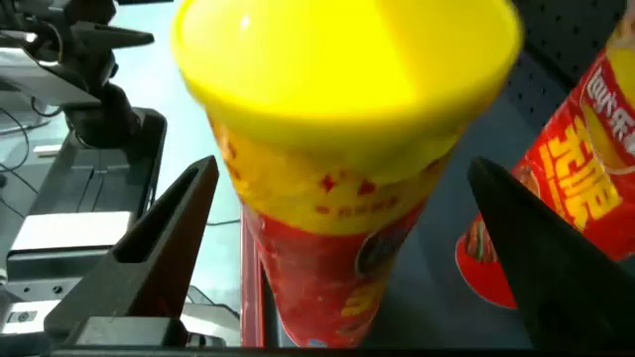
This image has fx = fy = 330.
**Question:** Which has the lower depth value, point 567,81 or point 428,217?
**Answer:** point 428,217

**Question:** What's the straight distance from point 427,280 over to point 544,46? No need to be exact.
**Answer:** 300 mm

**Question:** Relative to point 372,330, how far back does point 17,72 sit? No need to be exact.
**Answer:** 153 mm

